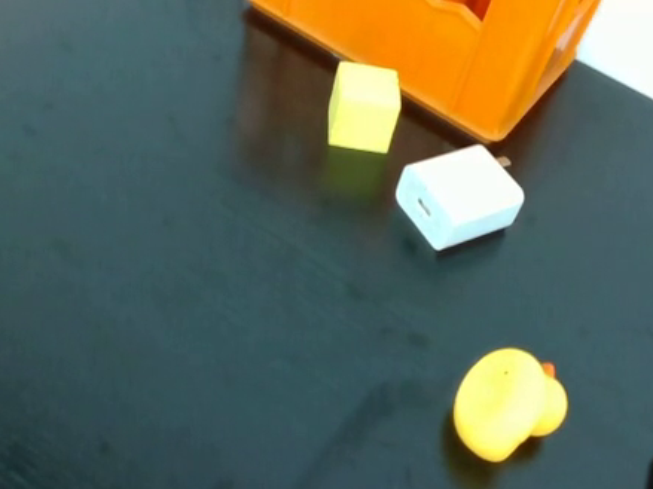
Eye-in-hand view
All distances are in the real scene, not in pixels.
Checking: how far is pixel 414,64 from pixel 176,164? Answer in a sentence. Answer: They're about 0.157 metres apart.
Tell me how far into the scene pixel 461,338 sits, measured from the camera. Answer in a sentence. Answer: That's 0.441 metres.
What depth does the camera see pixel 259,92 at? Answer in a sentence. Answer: The camera is 0.533 metres from pixel 259,92.
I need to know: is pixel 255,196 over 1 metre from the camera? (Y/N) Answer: N.
